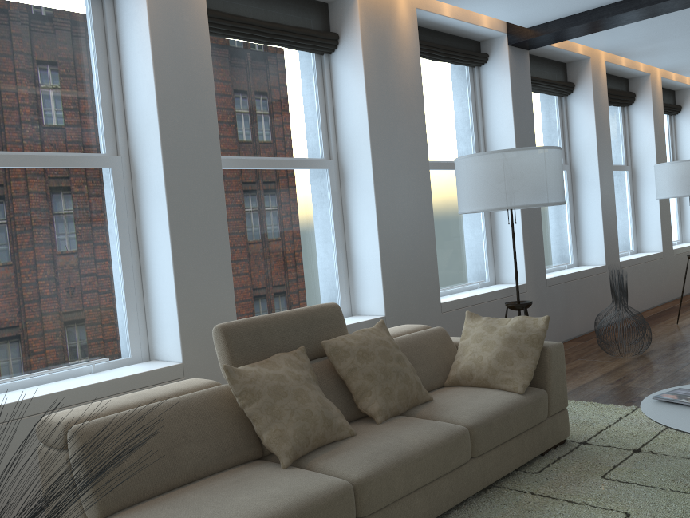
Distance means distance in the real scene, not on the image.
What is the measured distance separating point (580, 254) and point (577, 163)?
3.42 ft

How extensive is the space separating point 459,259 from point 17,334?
3973mm

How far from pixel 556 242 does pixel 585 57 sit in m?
2.08

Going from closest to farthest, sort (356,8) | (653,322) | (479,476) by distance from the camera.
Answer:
(479,476)
(356,8)
(653,322)

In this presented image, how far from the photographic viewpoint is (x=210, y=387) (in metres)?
3.10

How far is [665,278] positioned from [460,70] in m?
4.63

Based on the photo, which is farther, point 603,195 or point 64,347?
point 603,195

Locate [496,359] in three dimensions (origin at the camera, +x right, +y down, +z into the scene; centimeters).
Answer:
(82, 54, 382)

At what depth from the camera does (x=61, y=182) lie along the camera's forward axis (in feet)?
12.2

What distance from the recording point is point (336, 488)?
261cm

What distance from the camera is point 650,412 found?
309 cm

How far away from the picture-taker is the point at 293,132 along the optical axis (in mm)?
5040

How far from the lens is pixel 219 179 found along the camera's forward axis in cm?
408

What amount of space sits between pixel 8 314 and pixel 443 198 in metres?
3.88

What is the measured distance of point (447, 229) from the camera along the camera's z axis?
20.7 feet

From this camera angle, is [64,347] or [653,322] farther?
[653,322]

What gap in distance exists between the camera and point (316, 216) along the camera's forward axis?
512 centimetres

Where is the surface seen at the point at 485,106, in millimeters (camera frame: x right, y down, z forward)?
(1342, -1457, 6787)

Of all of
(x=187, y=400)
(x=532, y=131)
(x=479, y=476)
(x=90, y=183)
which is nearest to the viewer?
(x=187, y=400)

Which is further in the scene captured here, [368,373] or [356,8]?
[356,8]

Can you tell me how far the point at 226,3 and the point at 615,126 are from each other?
640cm

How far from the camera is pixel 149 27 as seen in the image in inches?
149

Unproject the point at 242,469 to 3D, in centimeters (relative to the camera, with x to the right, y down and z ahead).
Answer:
(-41, 85, 284)
